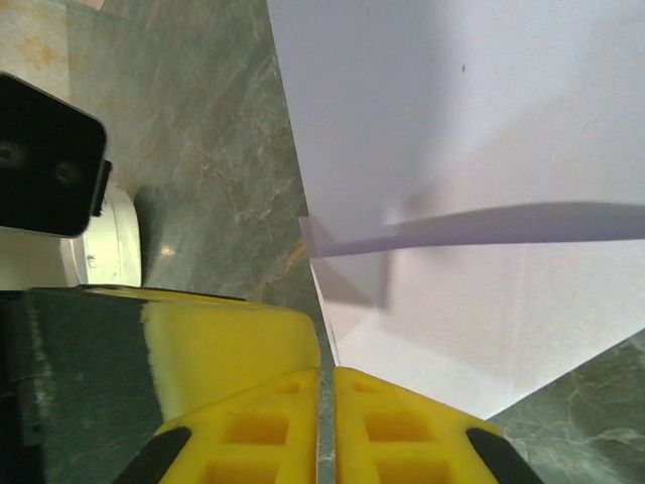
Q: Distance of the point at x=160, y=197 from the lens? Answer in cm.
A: Close to 30.0 cm.
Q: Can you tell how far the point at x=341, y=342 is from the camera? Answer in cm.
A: Roughly 15.2 cm.
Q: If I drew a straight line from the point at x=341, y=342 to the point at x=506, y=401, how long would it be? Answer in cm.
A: Just about 6.4 cm.
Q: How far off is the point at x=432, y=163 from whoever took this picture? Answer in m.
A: The camera is 0.120 m from the point at x=432, y=163.
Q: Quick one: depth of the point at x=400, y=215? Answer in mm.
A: 130 mm, roughly.
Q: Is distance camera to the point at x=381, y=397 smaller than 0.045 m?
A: Nope.
